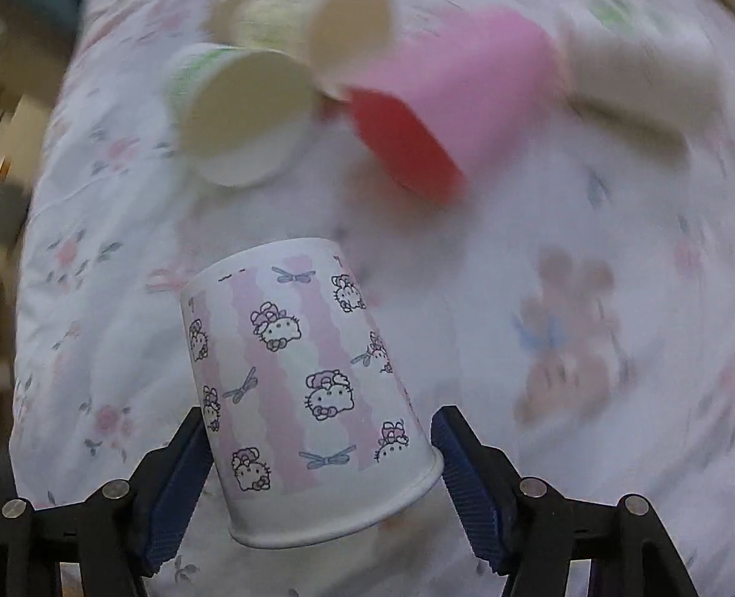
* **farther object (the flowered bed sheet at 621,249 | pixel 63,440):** Pixel 63,440.
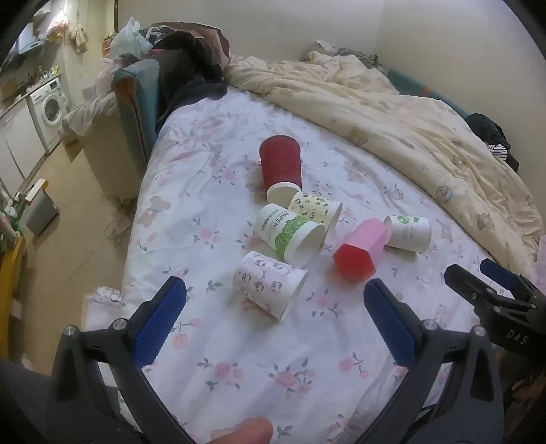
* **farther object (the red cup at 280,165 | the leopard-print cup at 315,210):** The red cup.
